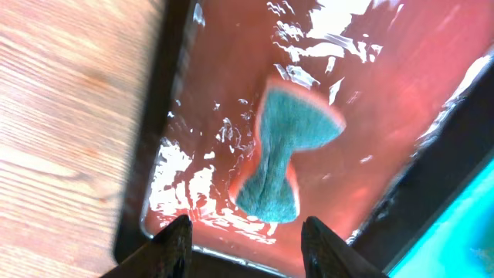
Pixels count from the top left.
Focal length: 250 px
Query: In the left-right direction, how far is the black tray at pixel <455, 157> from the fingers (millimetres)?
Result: Right by 130 mm
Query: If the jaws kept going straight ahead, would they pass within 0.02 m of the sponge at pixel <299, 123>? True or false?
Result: False
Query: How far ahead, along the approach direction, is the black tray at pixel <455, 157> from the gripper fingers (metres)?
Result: 0.063 m
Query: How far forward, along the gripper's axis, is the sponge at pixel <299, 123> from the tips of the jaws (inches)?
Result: 2.5 in
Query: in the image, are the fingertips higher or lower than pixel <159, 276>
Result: Higher
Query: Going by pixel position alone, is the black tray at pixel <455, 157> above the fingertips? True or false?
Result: True
